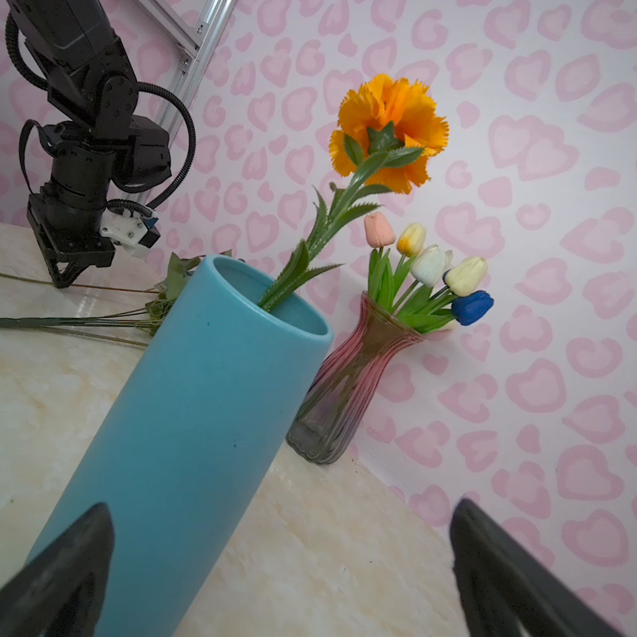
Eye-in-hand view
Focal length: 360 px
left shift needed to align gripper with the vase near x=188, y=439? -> yes
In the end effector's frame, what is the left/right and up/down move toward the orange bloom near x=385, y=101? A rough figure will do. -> Move 7 cm to the right and 10 cm up.
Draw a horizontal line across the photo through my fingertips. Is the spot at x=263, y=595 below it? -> Yes.
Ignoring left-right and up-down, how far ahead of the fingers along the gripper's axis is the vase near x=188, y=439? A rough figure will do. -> 5 cm more.
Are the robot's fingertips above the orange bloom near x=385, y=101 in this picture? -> No.
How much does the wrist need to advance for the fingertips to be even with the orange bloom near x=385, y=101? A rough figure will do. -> 21 cm from the fingertips.
